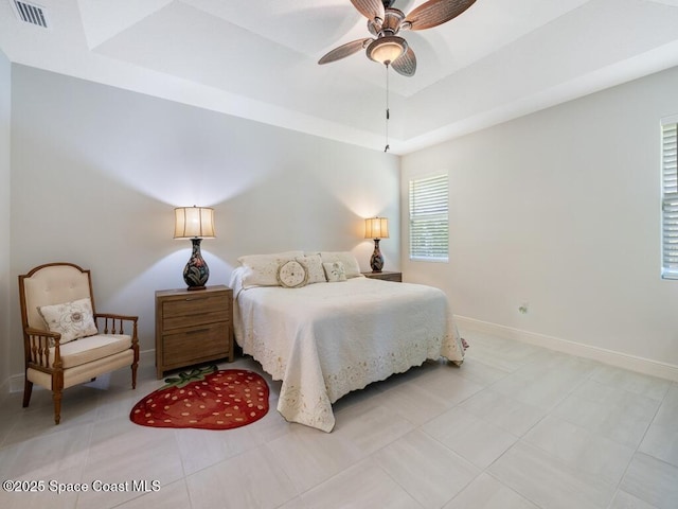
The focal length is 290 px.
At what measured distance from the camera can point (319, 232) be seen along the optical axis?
4.18 meters

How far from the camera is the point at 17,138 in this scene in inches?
94.7

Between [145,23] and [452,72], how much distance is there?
288 centimetres

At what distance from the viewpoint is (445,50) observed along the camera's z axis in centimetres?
275

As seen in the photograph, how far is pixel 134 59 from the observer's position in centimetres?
246

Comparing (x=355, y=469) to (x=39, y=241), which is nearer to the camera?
(x=355, y=469)

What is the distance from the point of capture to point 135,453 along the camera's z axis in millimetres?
1659

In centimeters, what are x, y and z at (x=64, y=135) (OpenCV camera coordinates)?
(-246, -107, 258)

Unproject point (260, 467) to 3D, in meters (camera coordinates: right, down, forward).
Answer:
(-0.43, 1.14, 1.56)

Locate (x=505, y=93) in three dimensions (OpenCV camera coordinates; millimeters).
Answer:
(1775, -1707, 3072)

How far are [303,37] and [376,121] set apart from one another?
1571 millimetres

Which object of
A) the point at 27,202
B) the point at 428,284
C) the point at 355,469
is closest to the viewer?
the point at 355,469

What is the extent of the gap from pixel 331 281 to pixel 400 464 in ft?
6.85

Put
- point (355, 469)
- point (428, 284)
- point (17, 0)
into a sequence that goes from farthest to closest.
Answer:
point (428, 284) → point (17, 0) → point (355, 469)

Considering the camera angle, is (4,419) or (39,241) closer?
(4,419)

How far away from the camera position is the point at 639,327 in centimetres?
270

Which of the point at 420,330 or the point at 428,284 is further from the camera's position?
the point at 428,284

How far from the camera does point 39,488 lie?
141 centimetres

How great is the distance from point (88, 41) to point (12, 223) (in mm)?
1591

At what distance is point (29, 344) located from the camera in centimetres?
206

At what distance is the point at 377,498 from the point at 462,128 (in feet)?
13.3

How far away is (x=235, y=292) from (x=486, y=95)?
3.49 m

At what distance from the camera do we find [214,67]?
2684mm
